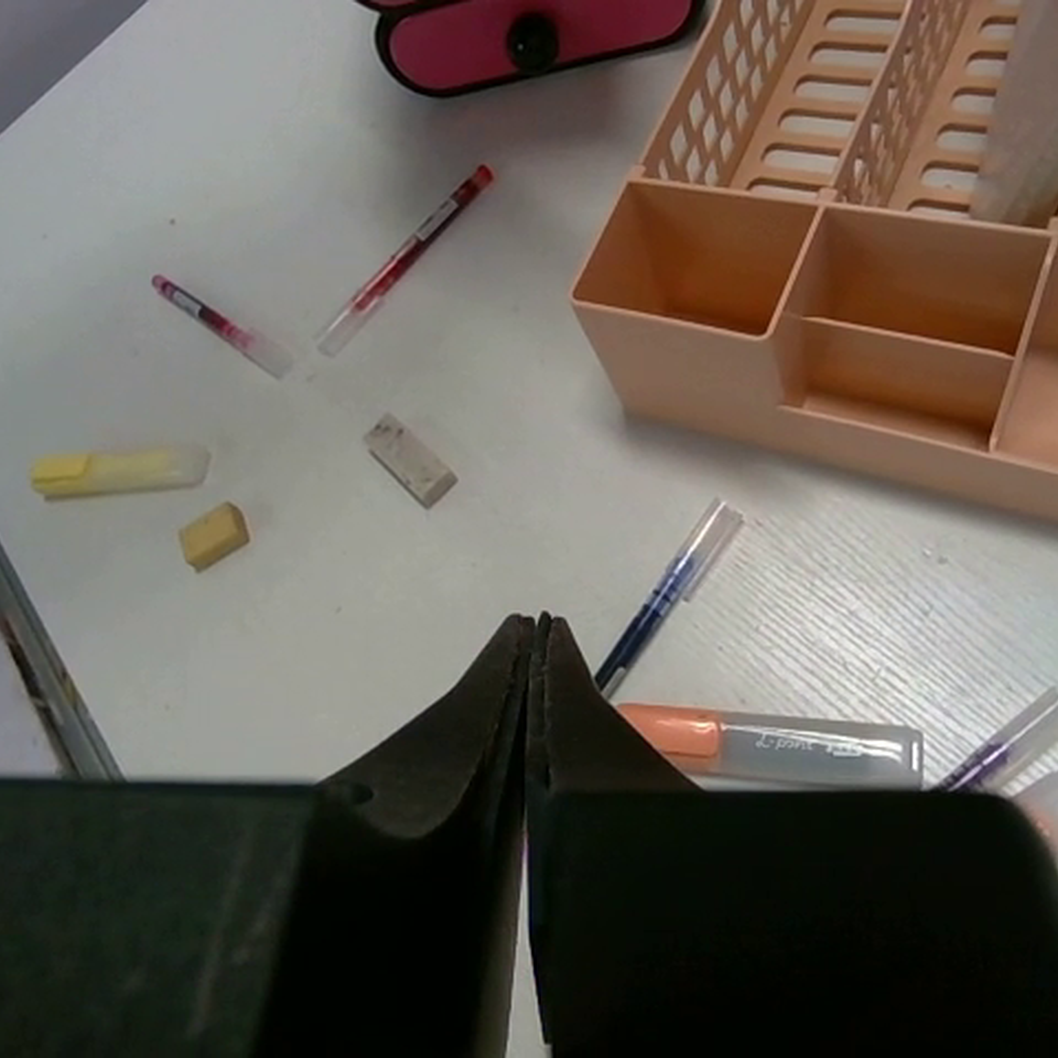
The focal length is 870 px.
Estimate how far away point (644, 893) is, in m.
0.03
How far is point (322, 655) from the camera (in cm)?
41.4
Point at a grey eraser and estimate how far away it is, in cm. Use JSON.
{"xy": [393, 446], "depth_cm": 43.7}
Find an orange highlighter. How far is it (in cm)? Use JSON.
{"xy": [721, 748], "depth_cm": 32.7}
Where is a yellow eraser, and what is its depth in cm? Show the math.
Location: (217, 534)
Edge pixels: (183, 555), (242, 518)
Apparent size = √((242 - 183)² + (555 - 518)²) = 70 px
True size ≈ 3.7 cm
Distance from the camera = focal length × true size / apparent size = 870 × 3.7 / 70 = 46.0 cm
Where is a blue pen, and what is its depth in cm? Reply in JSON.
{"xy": [721, 519], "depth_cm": 37.7}
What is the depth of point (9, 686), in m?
0.46
